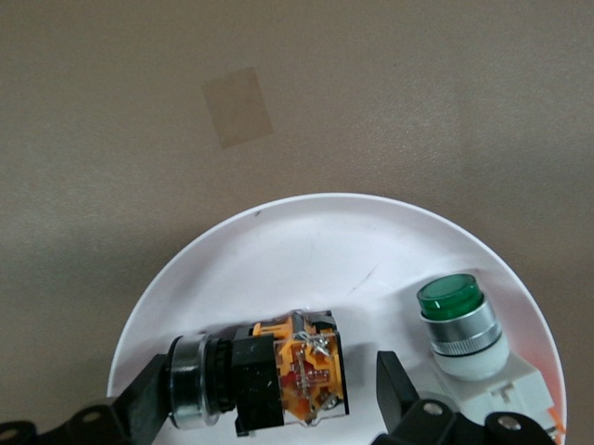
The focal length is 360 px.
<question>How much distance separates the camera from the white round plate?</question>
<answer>Approx. 6.0 inches.</answer>
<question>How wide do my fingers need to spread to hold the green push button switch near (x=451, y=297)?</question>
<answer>Approx. 0.9 inches.</answer>
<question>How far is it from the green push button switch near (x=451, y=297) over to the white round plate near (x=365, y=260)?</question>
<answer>Approx. 1.5 inches.</answer>
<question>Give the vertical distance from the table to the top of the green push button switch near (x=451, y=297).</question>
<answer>Approx. 1.1 inches.</answer>
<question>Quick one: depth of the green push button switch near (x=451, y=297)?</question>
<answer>Approx. 5.2 inches.</answer>
